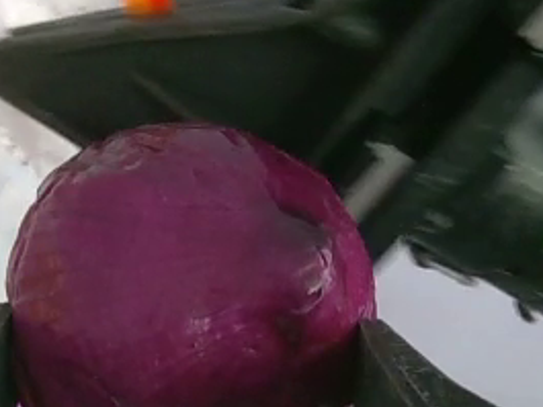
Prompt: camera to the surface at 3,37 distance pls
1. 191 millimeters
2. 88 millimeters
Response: 1. 191 millimeters

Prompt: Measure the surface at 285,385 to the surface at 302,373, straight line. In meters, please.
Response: 0.003 meters

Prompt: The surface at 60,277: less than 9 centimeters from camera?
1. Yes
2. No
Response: 2. No

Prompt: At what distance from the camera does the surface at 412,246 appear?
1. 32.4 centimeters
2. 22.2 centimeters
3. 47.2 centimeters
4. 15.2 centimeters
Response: 2. 22.2 centimeters

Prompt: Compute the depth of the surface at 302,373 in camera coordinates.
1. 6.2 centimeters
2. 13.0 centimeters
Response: 2. 13.0 centimeters

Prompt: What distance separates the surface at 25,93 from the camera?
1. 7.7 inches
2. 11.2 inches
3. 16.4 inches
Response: 1. 7.7 inches

